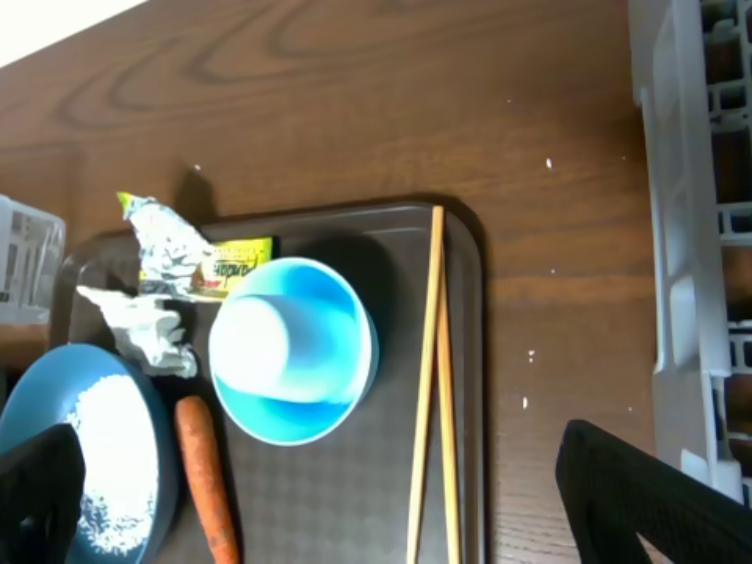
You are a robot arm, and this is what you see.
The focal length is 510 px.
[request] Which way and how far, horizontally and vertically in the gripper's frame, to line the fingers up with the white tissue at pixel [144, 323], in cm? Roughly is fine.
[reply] 14 centimeters left; 14 centimeters down.
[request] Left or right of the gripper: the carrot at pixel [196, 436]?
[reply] Left.
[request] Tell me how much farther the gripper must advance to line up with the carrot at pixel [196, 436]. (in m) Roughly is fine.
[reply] 0.22 meters.
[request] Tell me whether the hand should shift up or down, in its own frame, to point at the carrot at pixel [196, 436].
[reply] Down.
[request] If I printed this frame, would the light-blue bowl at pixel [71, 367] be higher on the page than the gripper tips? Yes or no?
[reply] Yes.
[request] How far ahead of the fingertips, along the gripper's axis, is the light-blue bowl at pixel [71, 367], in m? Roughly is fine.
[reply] 0.30 meters.
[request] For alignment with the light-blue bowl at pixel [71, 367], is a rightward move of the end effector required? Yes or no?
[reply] No.
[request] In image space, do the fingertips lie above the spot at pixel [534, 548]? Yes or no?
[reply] Yes.
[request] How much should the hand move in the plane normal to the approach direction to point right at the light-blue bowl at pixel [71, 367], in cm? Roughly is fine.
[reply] 21 centimeters left; 19 centimeters down.
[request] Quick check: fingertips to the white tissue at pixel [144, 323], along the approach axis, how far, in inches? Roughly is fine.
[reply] 12 inches.
